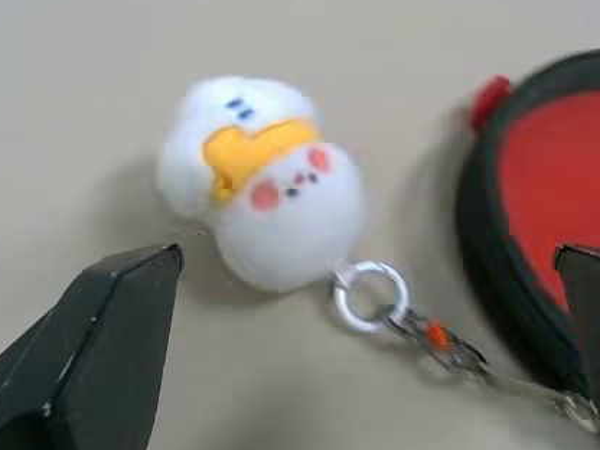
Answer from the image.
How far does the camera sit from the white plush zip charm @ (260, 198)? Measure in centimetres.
about 16.0 cm

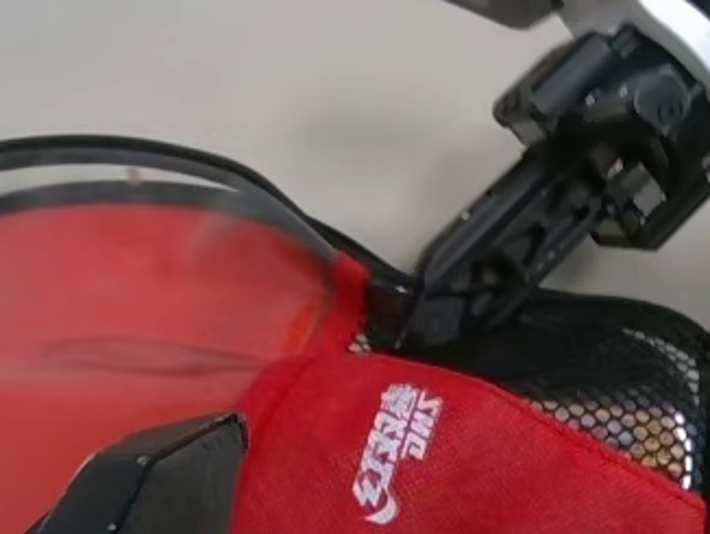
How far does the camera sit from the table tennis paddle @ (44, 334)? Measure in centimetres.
about 24.9 cm

